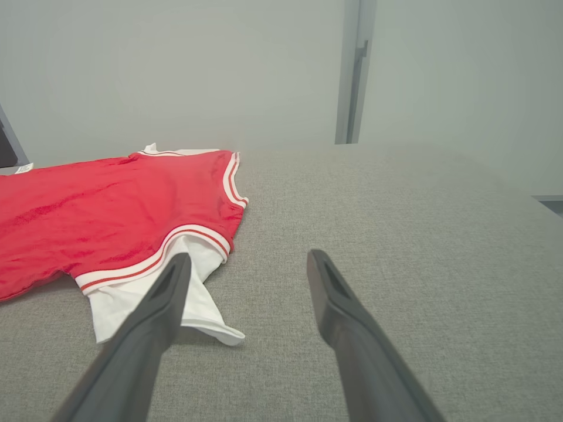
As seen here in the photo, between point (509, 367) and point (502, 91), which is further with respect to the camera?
point (502, 91)

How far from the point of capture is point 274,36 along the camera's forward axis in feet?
2.383

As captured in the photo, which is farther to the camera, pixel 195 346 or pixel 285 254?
pixel 285 254

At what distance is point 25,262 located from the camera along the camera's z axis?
0.251m

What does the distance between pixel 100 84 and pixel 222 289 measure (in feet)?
2.618

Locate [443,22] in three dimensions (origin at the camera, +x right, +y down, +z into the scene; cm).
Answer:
(36.7, -43.0, 72.9)

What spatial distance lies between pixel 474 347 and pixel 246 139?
2.467 feet

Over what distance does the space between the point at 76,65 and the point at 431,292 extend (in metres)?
0.940

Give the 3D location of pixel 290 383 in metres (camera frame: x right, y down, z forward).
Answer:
(0.006, 0.115, 0.186)

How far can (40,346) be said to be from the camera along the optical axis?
195 mm

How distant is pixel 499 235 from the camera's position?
30.5 centimetres

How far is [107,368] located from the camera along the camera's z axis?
0.055m

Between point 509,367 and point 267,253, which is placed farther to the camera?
point 267,253

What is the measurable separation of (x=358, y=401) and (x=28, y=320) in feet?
0.906

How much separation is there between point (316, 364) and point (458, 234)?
0.201 meters

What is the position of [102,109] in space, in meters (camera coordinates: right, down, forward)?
(-0.510, -0.292, 0.789)

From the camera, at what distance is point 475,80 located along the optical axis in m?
0.798

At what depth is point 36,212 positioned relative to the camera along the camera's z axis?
320 mm

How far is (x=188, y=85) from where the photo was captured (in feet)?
2.528

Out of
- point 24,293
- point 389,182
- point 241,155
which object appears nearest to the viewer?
point 24,293

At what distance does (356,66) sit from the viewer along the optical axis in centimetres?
77.2

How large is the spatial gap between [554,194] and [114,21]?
1.353 m

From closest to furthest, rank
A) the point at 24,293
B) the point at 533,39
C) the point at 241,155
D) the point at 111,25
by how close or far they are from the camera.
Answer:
the point at 24,293 → the point at 241,155 → the point at 111,25 → the point at 533,39
